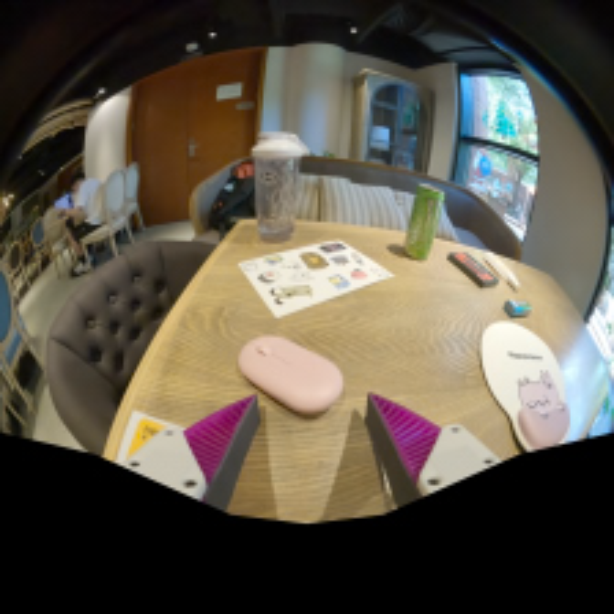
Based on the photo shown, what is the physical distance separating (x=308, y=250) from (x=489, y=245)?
1.317 metres

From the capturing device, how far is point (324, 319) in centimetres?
29.2

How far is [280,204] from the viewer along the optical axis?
1.325ft

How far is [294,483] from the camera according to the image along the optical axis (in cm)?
14.5

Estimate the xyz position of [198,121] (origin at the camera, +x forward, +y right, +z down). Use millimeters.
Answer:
(1974, -1305, -2211)

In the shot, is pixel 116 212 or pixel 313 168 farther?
pixel 116 212

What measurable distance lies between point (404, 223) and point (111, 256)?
2.747 meters

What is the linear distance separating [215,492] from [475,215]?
69.21 inches

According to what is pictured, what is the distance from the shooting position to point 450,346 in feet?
0.858

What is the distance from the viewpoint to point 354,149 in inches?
84.09

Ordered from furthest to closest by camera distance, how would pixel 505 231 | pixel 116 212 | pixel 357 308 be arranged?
1. pixel 116 212
2. pixel 505 231
3. pixel 357 308

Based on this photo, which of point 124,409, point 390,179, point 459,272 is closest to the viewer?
point 124,409

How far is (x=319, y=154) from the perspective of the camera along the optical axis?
2321mm

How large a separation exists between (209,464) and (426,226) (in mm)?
463

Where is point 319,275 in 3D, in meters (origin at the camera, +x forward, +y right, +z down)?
(0.367, 0.018, -0.048)

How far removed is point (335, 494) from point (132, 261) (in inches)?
26.11

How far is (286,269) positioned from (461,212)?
1.481 metres

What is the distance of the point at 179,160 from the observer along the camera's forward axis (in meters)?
2.231

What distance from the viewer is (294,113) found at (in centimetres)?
201.0

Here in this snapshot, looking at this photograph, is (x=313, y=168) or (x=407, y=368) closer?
(x=407, y=368)

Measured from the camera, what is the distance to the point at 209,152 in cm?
226.0

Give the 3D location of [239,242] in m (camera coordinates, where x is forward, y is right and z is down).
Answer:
(0.456, -0.135, -0.128)

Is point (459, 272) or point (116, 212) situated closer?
point (459, 272)
